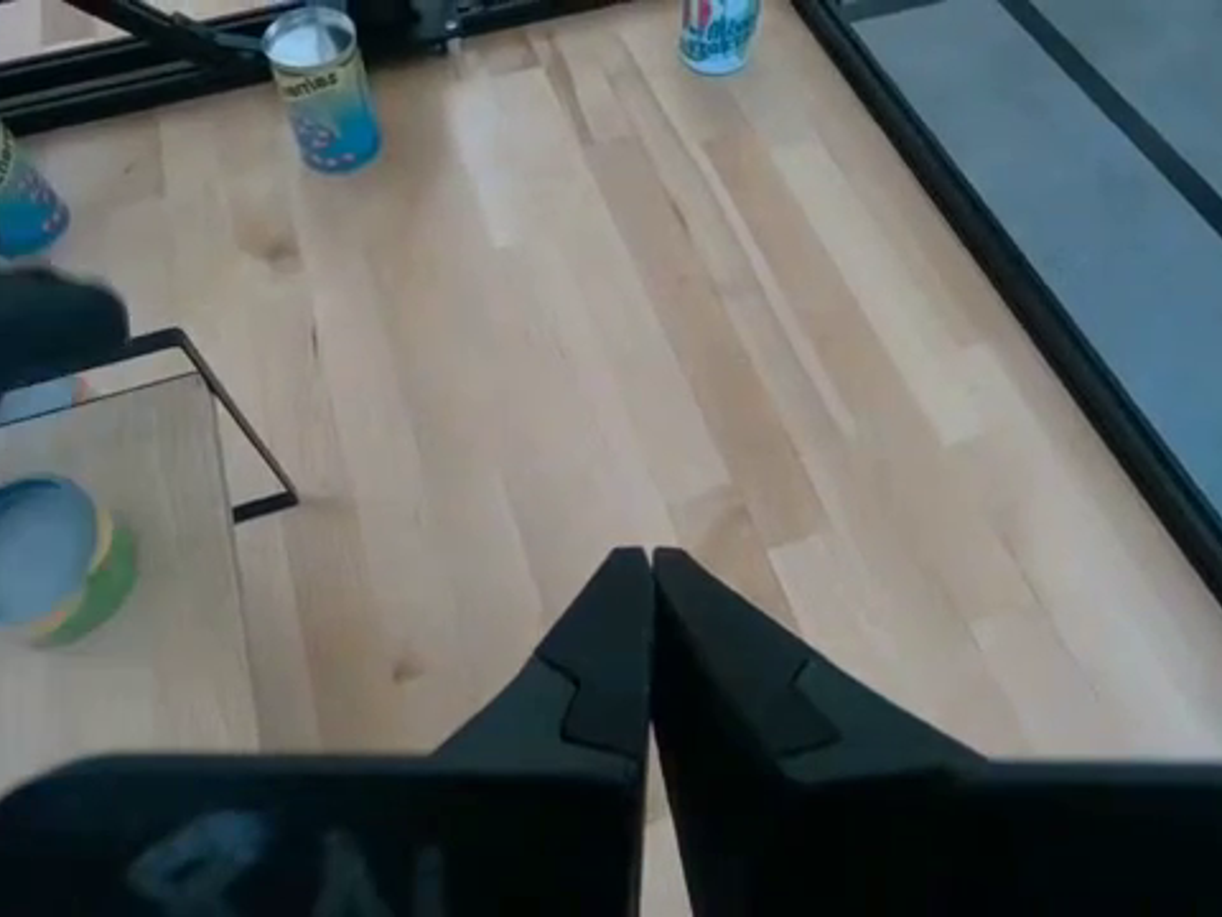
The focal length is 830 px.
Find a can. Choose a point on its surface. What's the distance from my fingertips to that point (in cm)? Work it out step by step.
Where the fingertips would meet: at (636, 595), depth ≈ 10.9 cm
Can: at (309, 42), depth ≈ 59.3 cm
Forward = object depth − fingertip depth = 59.3 − 10.9 = 48.4 cm
Right of the fingertips ≈ -18.9 cm
Down from the fingertips ≈ -31.6 cm
Straight-line distance = √(forward² + right² + down²) = √(48.4² + (-18.9)² + (-31.6)²) = 60.8 cm
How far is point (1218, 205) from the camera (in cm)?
172.5
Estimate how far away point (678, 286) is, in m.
0.61
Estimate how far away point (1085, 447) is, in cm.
53.8
